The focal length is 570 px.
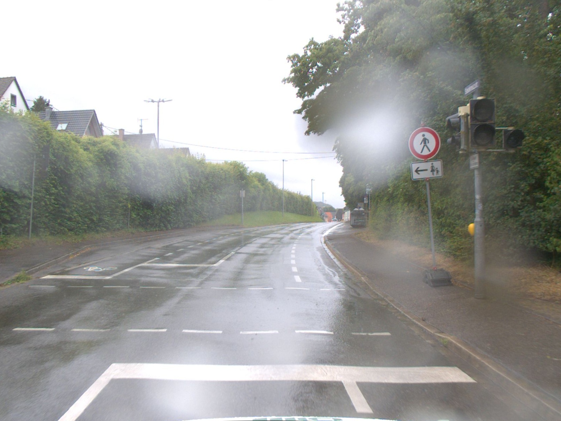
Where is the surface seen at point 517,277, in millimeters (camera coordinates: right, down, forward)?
(4241, 1142, 10238)

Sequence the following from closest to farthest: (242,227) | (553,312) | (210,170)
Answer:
1. (553,312)
2. (210,170)
3. (242,227)

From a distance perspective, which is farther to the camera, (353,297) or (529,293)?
(353,297)

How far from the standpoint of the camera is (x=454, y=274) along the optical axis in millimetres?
11644

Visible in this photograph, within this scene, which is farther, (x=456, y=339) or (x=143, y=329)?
(x=143, y=329)

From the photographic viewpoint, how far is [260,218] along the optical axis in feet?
200

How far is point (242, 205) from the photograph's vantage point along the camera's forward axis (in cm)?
5106

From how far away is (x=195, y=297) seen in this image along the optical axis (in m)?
9.88

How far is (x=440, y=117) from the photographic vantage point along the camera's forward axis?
510 inches

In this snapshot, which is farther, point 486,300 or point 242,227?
point 242,227

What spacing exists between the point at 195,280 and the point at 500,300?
6.16m

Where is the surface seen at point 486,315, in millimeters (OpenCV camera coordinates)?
(2856, 1390, 7909)

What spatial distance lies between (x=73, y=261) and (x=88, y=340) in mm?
10627

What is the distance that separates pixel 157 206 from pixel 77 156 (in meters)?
10.8

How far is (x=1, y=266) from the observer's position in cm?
1324

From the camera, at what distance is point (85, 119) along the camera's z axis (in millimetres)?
60419

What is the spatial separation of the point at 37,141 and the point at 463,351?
17.2 m

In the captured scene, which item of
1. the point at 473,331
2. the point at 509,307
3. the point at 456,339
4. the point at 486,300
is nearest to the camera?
the point at 456,339

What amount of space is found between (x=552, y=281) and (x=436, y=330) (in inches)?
144

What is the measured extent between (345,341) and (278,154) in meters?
3.65

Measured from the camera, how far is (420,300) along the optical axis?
9.94 metres

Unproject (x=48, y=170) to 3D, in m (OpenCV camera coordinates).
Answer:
(-7.89, -1.31, 19.10)

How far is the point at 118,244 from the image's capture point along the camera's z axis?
2468 centimetres
